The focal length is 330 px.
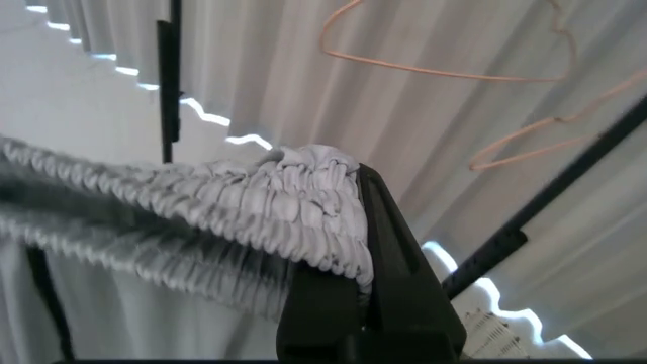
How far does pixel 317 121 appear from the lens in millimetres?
1320

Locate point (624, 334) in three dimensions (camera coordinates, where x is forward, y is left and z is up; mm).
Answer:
(1154, -1089, -554)

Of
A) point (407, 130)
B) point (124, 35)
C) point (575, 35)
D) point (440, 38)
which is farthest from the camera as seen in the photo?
point (124, 35)

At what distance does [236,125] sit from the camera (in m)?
1.528

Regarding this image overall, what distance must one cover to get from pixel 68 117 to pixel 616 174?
1.988 metres

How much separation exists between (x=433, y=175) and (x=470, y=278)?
2.275 ft

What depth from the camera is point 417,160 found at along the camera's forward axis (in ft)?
3.976

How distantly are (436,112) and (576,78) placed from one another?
1.270ft

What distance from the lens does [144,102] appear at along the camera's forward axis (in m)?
1.543

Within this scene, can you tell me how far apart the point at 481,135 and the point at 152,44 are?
4.824 ft

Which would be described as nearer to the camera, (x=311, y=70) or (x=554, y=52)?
(x=554, y=52)

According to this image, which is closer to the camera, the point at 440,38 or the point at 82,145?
the point at 440,38

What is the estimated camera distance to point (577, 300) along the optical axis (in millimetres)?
1174

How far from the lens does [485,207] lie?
1181 mm

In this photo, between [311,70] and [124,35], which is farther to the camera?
[124,35]

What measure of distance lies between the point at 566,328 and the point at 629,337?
179 millimetres

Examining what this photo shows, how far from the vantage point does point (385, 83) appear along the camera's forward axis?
1.144 metres

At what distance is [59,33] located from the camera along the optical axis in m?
1.688

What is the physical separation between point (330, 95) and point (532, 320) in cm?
122.4

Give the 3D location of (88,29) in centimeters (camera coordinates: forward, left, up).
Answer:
(160.3, 117.6, 76.0)

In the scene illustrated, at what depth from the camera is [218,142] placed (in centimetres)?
152.6

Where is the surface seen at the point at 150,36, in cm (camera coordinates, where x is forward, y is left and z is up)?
(147.2, 79.1, 66.2)

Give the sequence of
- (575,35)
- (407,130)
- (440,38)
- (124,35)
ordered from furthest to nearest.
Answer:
(124,35) > (407,130) > (440,38) > (575,35)
